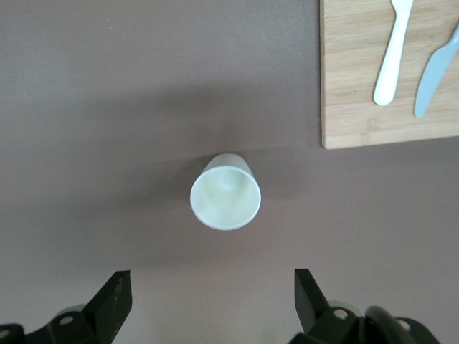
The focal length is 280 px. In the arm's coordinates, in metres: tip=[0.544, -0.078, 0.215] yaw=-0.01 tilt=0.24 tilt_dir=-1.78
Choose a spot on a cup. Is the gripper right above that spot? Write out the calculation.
Cup: at (226, 179)
Where the gripper would land: (229, 160)
Gap right in the picture ≈ -0.004 m
Gap up in the picture ≈ -0.027 m
Picture right, in the arm's axes = (cos(yaw), sin(yaw)) = (cos(-0.01), sin(-0.01)) = (1.000, -0.010)
Picture up, in the arm's axes = (-sin(yaw), cos(yaw)) = (0.010, 1.000)
Move = gap right * picture right + gap up * picture up = -0.004 * (1.000, -0.010) + (-0.027) * (0.010, 1.000) = (-0.004, -0.027) m
Target = tip + move = (0.544, -0.078) + (-0.004, -0.027) = (0.540, -0.105) m
Length of the move = sqrt((-0.004)^2 + (-0.027)^2) = 0.027 m
Lined up (within 0.02 m)? 0.027 >= 0.02, so no
